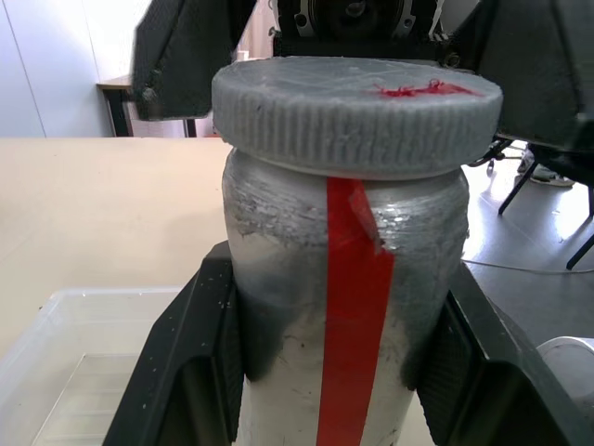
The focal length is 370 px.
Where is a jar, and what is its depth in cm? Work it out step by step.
Position in the image: (339, 317)
Opposite edges: (231, 251), (460, 251)
Size in pixels = 460 - 231 = 229 px
Actual size ~ 4.0 cm
Distance = focal length * actual size / size in pixels = 370 * 4.0 / 229 = 6.5 cm
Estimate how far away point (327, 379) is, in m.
0.066
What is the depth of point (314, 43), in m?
0.123
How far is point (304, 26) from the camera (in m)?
0.121
